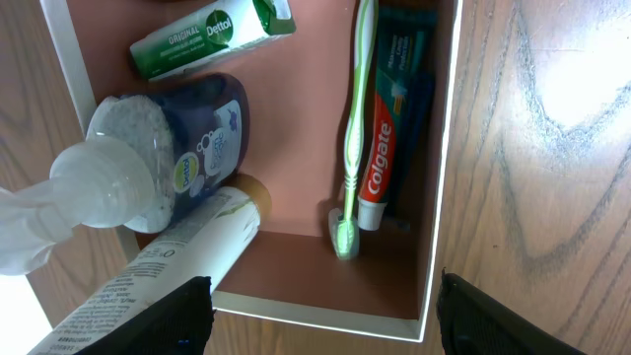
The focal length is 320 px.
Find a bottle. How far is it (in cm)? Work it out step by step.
Pixel: (156, 157)
Edge pixels: (98, 106), (137, 231)
Apparent span = √((137 − 98)² + (231 − 106)²) = 131 px
Physical span ≈ 6.7 cm
Distance from the camera = focal length × physical span / apparent span = 320 × 6.7 / 131 = 16.4 cm
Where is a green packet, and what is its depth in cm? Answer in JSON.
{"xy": [231, 26], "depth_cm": 16.6}
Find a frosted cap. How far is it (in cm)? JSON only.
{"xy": [371, 210], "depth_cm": 22.0}
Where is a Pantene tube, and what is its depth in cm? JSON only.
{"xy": [198, 248], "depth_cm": 18.2}
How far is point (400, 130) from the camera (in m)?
0.210
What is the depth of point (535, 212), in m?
0.223
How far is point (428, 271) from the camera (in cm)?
16.0
